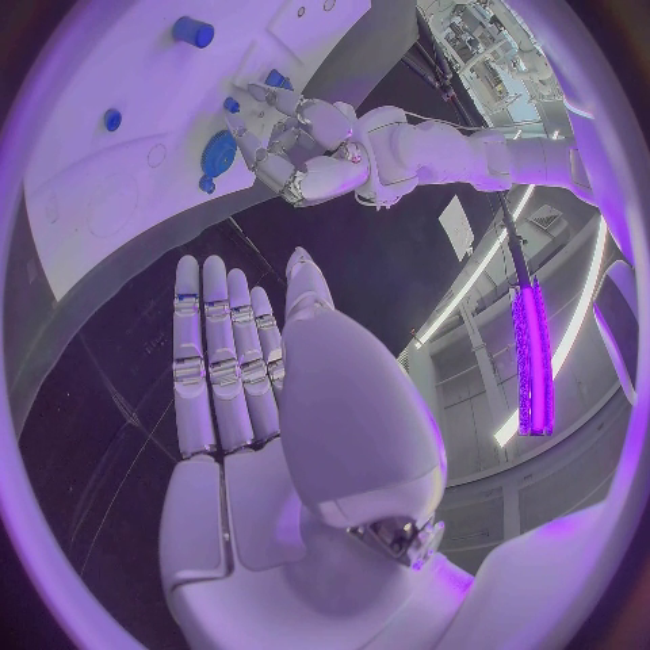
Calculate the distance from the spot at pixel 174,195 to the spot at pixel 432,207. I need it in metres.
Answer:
1.22 m
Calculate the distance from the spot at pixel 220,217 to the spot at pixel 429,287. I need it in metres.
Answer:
1.16 m
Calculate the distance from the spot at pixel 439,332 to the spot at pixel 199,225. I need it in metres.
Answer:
3.34 m
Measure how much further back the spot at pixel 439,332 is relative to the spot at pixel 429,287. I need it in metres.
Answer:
1.67 m
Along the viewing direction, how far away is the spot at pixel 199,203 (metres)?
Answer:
0.25 m
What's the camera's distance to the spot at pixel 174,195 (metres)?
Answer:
0.18 m
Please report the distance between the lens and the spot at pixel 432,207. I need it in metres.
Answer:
0.89 m
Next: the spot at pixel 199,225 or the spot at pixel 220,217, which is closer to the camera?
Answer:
the spot at pixel 199,225
